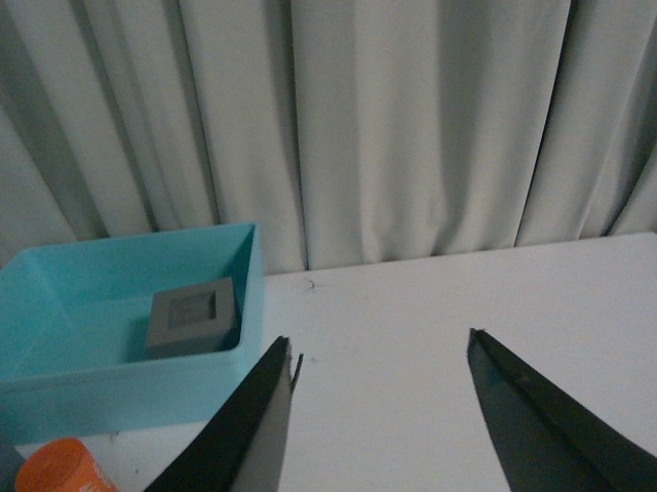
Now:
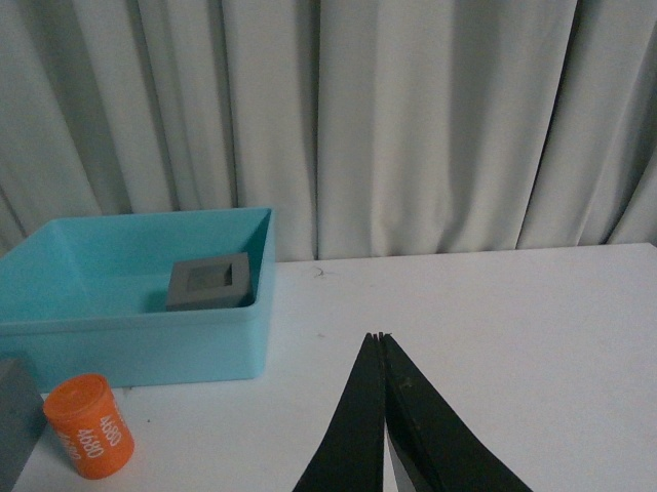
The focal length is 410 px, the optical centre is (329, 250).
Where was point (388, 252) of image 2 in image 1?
[381, 258]
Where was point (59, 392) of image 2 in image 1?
[33, 461]
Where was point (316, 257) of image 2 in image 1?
[306, 268]
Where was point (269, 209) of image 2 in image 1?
[252, 224]
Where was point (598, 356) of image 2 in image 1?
[605, 367]
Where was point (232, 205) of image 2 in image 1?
[213, 219]
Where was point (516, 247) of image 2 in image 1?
[515, 244]
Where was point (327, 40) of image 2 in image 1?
[302, 43]
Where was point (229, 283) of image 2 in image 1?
[213, 316]
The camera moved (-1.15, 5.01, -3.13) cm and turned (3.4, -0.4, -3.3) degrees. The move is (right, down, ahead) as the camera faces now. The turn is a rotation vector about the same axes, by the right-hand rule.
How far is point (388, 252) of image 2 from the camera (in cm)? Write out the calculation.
Match in image 1: (381, 258)
Lens distortion: small
Without the rotation = (381, 258) rotated by (-3.4, 0.4, 3.3) degrees = (383, 285)
Disparity in y = 285 - 252 = 33 px
Pixels from centre = 285 - 250 = 35 px
Depth = (focal length × move down - pixels from centre × move ahead) / disparity = (410 × 5.01 - 35 × (-3.13)) / 33 = (2054.1 - (-109.55)) / 33 = 2163.65 / 33 = 65.6 cm
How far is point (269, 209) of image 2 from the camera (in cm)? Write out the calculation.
Match in image 1: (252, 224)
Lens distortion: small
Without the rotation = (252, 224) rotated by (-3.4, 0.4, 3.3) degrees = (256, 244)
Disparity in y = 244 - 209 = 35 px
Pixels from centre = 244 - 250 = -6 px
Depth = (focal length × move down - pixels from centre × move ahead) / disparity = (410 × 5.01 - (-6) × (-3.13)) / 35 = (2054.1 - 18.78) / 35 = 2035.32 / 35 = 58.2 cm
